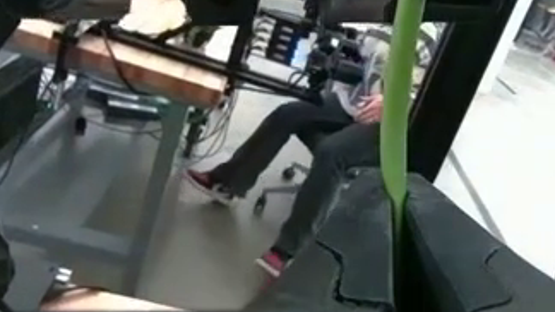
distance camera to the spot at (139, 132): 258.8 centimeters
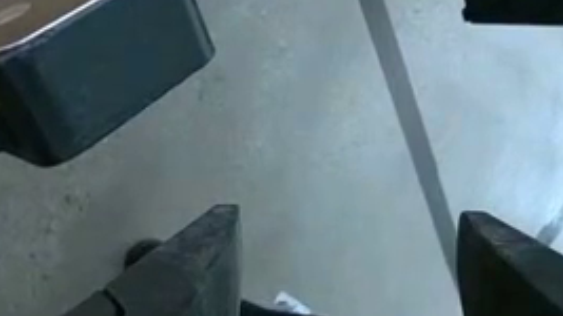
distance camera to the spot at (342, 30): 143.5 centimeters
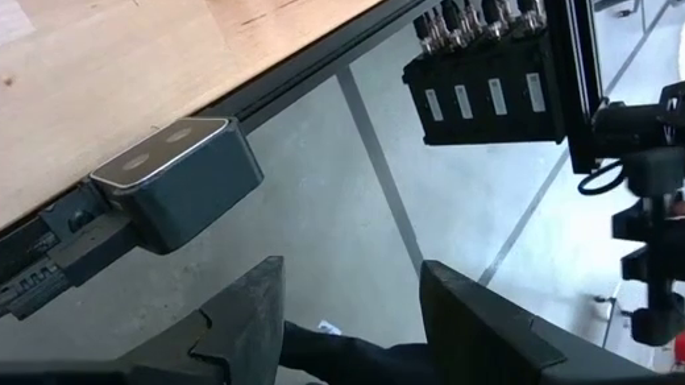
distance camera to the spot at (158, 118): 17.7 centimeters
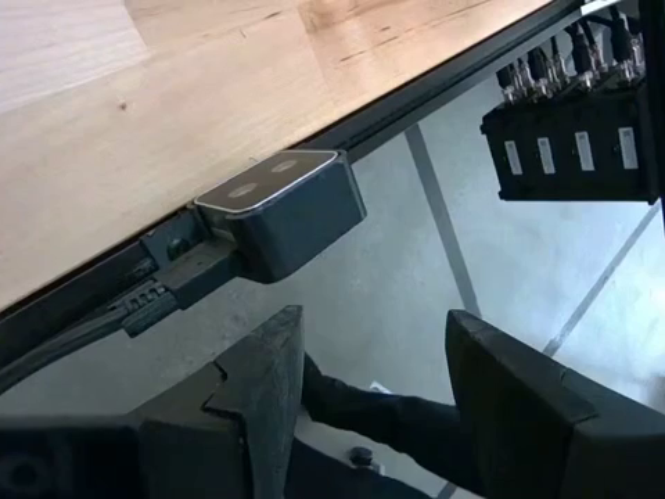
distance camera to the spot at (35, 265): 14.6 centimeters
